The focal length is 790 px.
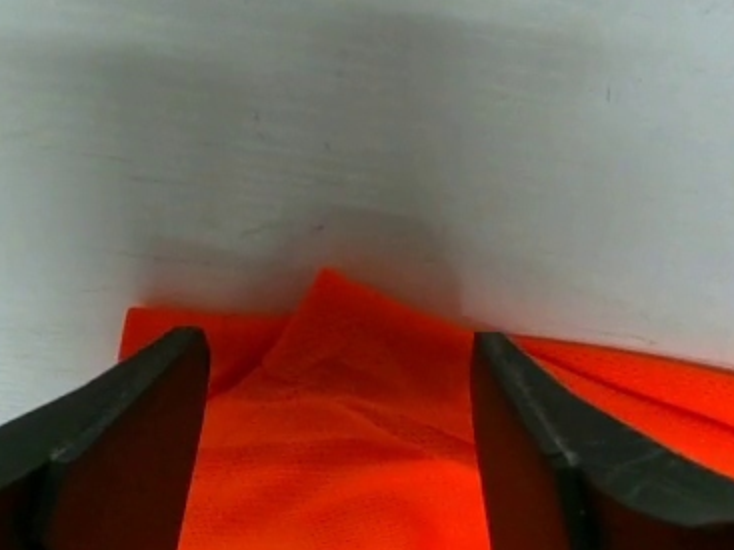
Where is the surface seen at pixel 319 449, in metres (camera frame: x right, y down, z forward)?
(-0.011, 0.039, 0.178)

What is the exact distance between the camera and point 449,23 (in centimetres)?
12.4

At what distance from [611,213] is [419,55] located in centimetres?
5.0

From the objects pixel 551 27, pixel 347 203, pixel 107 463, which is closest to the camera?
pixel 107 463

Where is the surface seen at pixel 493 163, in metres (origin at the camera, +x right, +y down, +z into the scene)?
(0.023, -0.020, 0.142)

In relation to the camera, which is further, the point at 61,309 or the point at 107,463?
the point at 61,309

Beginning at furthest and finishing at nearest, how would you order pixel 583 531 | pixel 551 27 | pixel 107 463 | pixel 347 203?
1. pixel 347 203
2. pixel 551 27
3. pixel 107 463
4. pixel 583 531

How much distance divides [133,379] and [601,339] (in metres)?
0.103

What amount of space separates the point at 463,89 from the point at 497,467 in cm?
6.2

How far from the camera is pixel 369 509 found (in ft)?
0.618

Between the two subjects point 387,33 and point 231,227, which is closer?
point 387,33

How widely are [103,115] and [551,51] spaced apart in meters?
0.077

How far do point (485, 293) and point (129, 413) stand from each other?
0.271 ft

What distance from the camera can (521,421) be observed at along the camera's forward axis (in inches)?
3.95

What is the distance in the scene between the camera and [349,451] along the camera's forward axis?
0.178m

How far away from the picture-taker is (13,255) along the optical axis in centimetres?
15.5

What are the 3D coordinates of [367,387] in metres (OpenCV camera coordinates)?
(0.000, 0.024, 0.168)

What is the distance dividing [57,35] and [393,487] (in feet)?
0.396

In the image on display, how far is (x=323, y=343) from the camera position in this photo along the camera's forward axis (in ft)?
0.533

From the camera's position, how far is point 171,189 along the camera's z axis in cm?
14.5

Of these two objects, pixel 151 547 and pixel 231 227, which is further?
pixel 231 227

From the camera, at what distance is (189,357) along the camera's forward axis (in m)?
0.138

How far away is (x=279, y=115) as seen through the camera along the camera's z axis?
13.5cm
